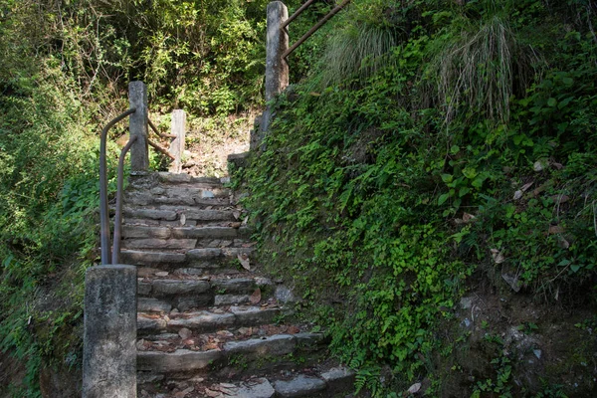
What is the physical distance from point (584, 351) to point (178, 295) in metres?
2.94

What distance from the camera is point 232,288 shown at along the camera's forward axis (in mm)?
3738

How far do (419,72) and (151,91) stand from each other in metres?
7.33

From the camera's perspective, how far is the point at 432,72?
9.91ft

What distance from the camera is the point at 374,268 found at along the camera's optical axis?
2.98m

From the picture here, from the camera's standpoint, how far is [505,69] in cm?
262

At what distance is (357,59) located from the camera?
3809mm

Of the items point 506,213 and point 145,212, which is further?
point 145,212

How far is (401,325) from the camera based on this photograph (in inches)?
103

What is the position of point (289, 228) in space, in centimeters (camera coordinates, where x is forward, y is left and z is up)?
(400, 10, -30)

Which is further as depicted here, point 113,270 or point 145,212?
point 145,212

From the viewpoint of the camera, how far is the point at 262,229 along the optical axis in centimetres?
448

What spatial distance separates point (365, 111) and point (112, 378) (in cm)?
270

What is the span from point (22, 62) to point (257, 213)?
6384mm

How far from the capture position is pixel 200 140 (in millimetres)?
8664

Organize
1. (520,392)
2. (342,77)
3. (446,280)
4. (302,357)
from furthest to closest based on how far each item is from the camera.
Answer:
(342,77), (302,357), (446,280), (520,392)

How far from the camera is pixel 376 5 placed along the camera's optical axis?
150 inches

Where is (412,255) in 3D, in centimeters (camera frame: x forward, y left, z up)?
(270, -78, -38)

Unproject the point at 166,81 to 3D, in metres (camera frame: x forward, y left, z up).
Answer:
(9.27, 3.09, 2.76)

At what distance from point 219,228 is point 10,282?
2264 millimetres

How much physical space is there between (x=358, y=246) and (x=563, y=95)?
171 cm

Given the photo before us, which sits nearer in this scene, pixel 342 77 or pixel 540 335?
pixel 540 335

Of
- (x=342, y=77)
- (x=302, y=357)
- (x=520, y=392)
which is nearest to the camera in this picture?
(x=520, y=392)
